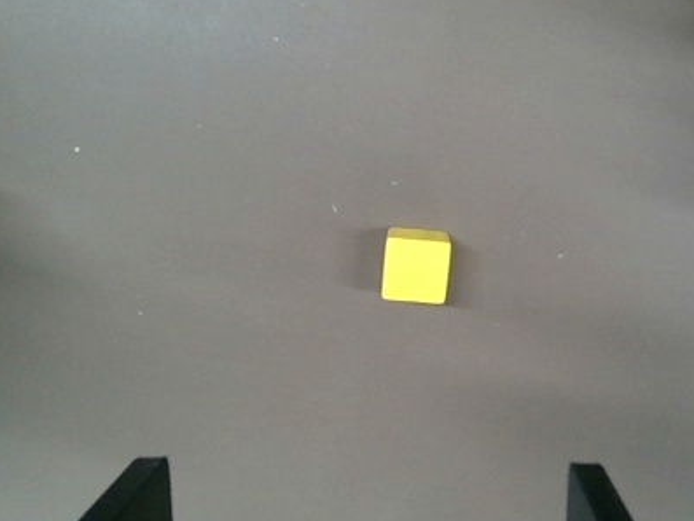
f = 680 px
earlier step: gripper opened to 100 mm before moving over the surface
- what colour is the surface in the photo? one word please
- grey
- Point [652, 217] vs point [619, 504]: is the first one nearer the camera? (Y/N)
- N
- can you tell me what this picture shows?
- a small yellow cube sits on a plain grey surface, with two dark gripper fingers showing at the bottom edge.
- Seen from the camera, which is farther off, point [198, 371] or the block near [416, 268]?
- point [198, 371]
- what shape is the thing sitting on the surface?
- a cube
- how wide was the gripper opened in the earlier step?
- 100 mm
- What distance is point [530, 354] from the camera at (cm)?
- 57.4 cm
